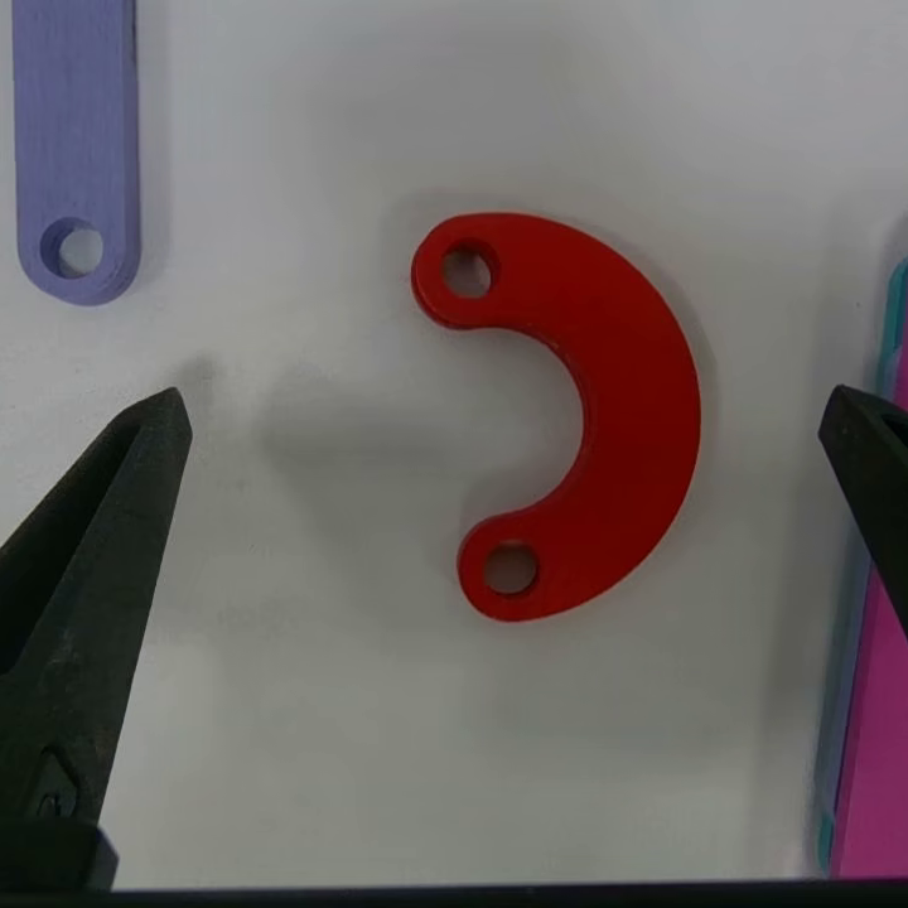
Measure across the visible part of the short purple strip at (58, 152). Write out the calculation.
Real span ~ 2.0 cm
Edges: (14, 154), (139, 151)
Span in the image = sqrt((139 - 14)**2 + (154 - 151)**2) = 125 px
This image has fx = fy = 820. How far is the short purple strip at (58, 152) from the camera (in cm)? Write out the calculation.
Depth = focal length * real span / span in the image = 820 * 2.0 / 125 = 13.1 cm
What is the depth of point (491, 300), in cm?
13.5
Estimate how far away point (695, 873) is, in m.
0.143
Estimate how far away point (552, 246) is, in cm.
13.5
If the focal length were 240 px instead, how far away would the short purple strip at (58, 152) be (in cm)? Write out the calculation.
Depth = focal length * real span / span in the image = 240 * 2.0 / 125 = 3.8 cm
